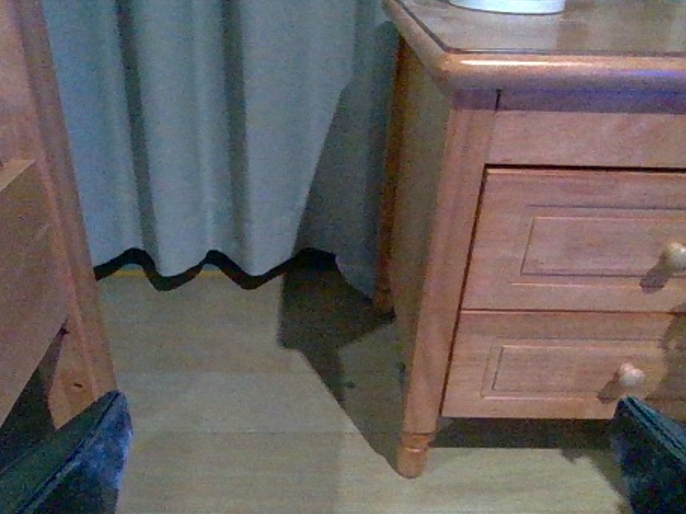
How far is the grey curtain located at (211, 89) from me, looking through this camera? [centimeters] -> approx. 92.5 centimeters
How far is the spot at pixel (637, 341) from where the picture was taken? [centimeters] -> approx. 61.2 centimeters
How far from the spot at pixel (2, 234) is the grey curtain located at (211, 89)? [centimeters] -> approx. 56.3 centimeters
Please tell me the depth of the spot at pixel (561, 15) as seen from the camera. [centimeters] -> approx. 67.2 centimeters
The spot at pixel (157, 52) and the spot at pixel (294, 190): which one is nearer to the camera? -> the spot at pixel (157, 52)
